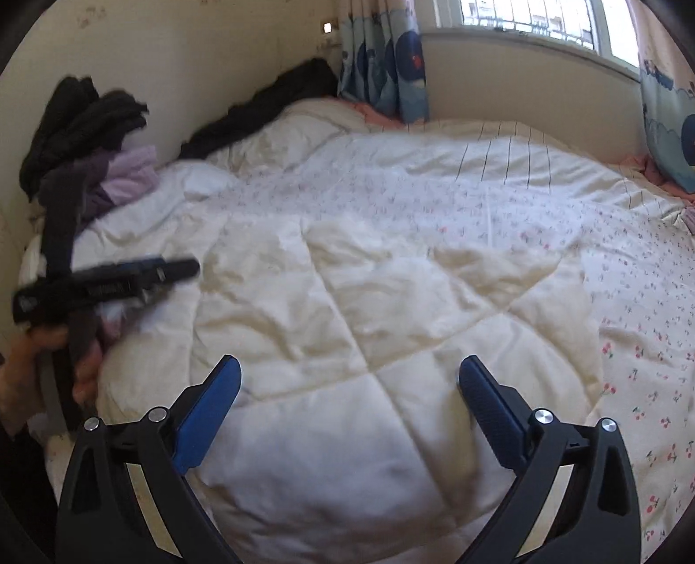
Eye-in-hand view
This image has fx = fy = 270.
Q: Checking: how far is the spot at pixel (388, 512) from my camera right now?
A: Approx. 7.9 cm
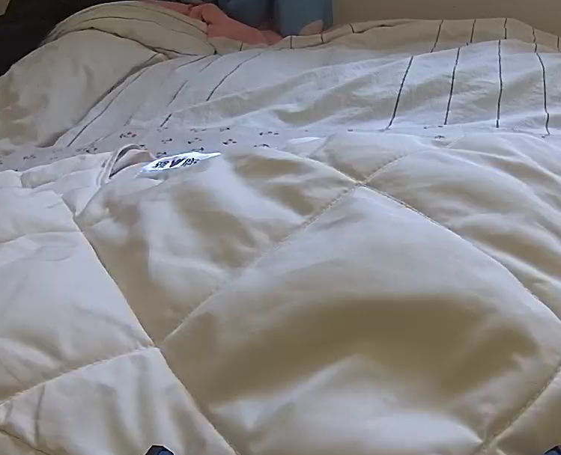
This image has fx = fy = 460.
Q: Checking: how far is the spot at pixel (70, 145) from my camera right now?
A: Approx. 52.2 cm
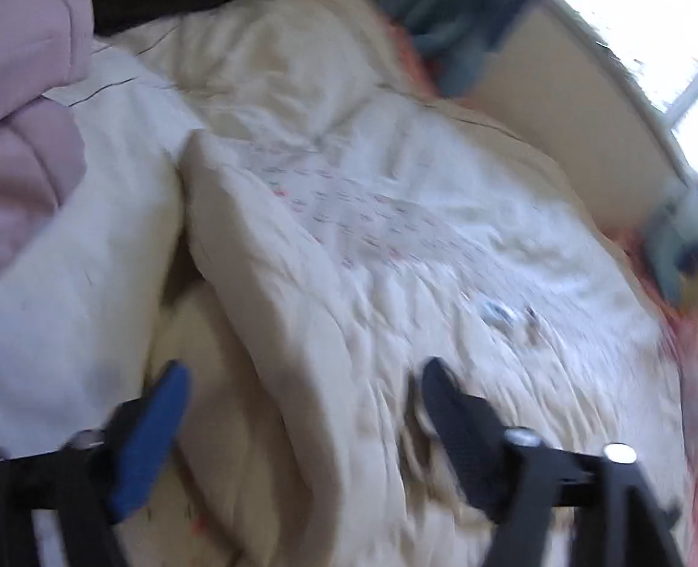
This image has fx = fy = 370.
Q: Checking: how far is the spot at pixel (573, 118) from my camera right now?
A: Approx. 82.3 cm
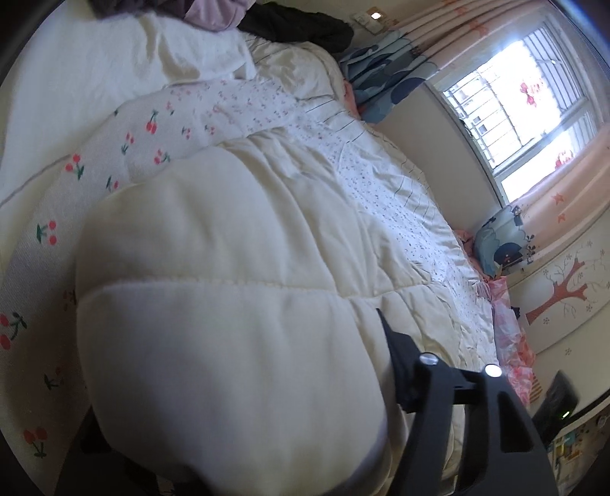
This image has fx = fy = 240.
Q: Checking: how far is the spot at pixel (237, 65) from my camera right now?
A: Approx. 28.9 cm
